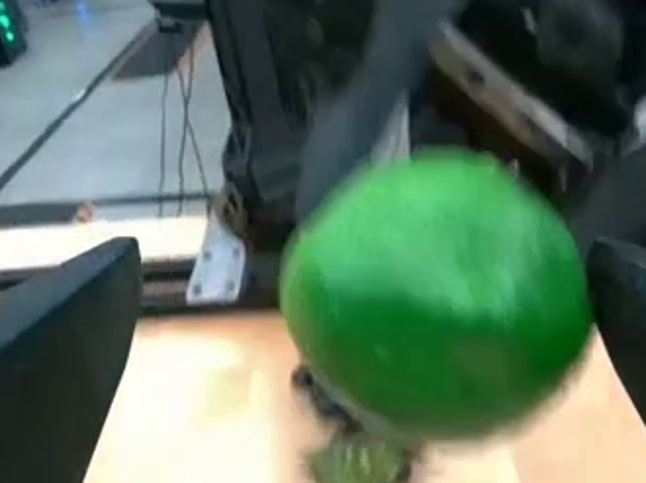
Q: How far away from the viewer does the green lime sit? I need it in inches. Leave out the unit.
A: 3.5
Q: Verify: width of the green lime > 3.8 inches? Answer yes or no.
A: no
